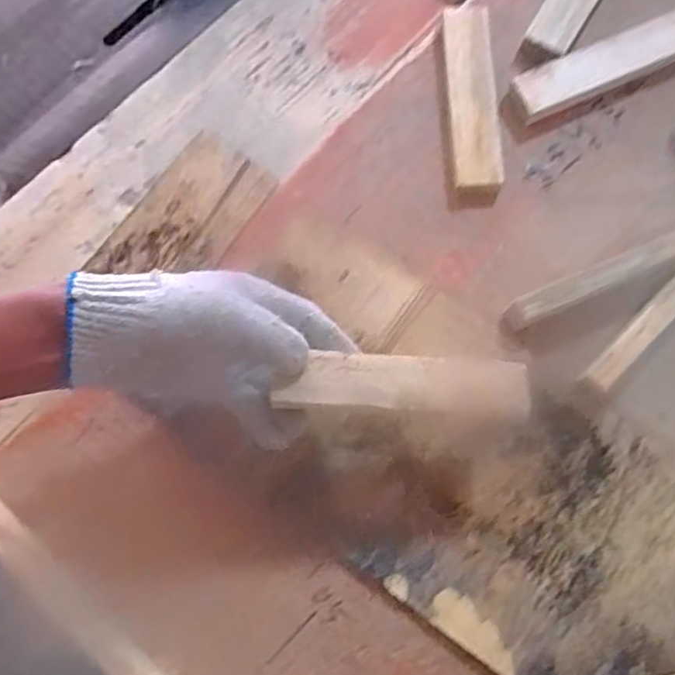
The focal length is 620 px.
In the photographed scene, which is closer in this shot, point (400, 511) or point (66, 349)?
point (66, 349)

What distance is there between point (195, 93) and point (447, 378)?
33.4cm

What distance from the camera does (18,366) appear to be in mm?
343

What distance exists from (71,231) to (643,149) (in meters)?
0.468

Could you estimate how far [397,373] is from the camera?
38.0 cm

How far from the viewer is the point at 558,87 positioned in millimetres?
500

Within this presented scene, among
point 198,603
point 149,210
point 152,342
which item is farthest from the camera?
point 149,210

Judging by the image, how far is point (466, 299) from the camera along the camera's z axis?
480 millimetres

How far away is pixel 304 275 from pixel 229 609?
0.248 meters

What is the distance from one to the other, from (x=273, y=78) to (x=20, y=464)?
37.0 centimetres

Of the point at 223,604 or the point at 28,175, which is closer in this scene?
the point at 223,604

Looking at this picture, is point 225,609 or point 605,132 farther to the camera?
point 605,132

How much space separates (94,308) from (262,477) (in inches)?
6.98

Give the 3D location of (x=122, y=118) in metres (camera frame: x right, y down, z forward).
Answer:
(-0.181, -0.183, 0.532)

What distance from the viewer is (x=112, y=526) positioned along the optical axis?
43.6 cm

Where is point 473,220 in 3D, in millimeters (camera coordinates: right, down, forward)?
(108, -92, 492)

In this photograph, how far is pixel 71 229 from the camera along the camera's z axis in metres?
0.509

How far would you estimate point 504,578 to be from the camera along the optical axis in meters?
0.424

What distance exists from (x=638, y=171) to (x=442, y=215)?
16.5cm

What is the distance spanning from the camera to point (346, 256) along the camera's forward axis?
481mm

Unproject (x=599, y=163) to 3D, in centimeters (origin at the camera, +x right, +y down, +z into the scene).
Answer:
(21.3, -14.1, 50.9)

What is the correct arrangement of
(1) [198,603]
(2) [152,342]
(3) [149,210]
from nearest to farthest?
(2) [152,342] < (1) [198,603] < (3) [149,210]

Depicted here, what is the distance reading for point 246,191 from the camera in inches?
19.42
